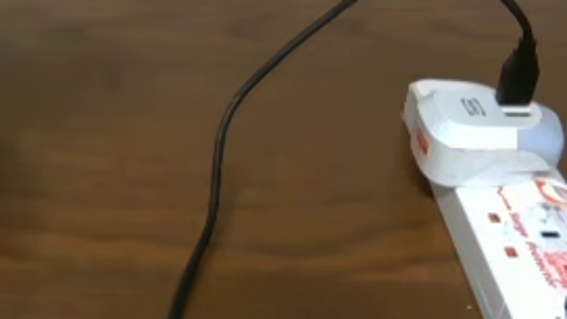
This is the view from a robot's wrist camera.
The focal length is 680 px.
Operator: How far back from the lens is point (294, 80)?
Robot: approx. 472 millimetres
Operator: For my depth test, please say which of point (115, 105) and point (380, 236) is the farther object.
Robot: point (115, 105)
Operator: distance point (207, 259) and point (48, 278)
Robot: approx. 75 millimetres
Operator: For this image, is the camera closer to point (392, 136) or not, when compared with point (48, 278)?
Robot: no
Operator: What's the camera depth reading for point (518, 201)?
Robot: approx. 340 millimetres
Operator: What is the depth value of point (207, 259)?
Robot: approx. 332 millimetres
